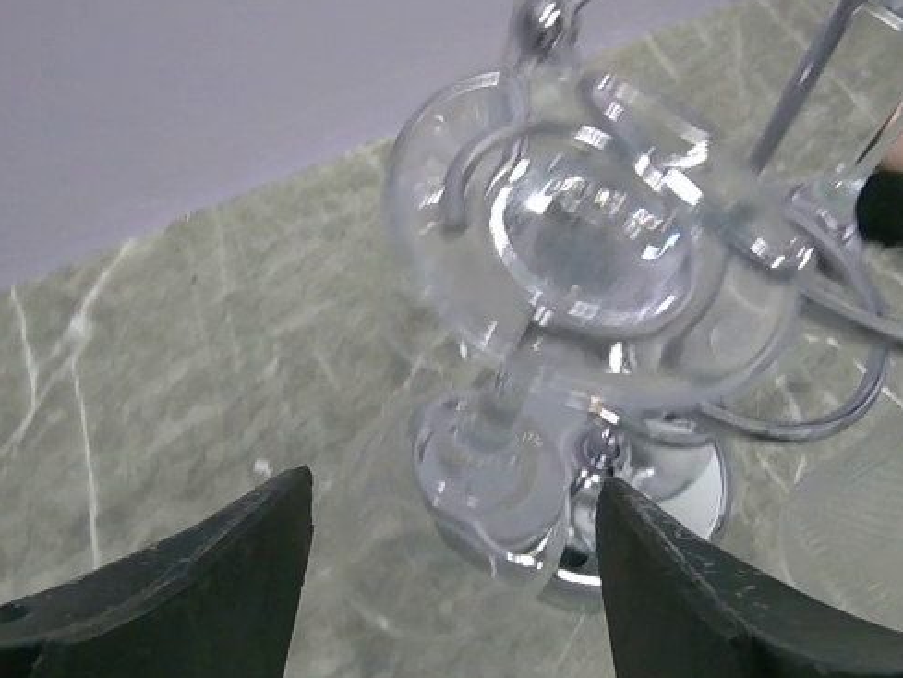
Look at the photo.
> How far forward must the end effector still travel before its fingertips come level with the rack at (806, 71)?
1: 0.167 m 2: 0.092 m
2: 0.092 m
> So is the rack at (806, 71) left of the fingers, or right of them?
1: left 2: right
2: right
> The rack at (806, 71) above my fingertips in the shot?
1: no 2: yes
2: yes
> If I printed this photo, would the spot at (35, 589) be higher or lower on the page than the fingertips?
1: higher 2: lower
2: lower
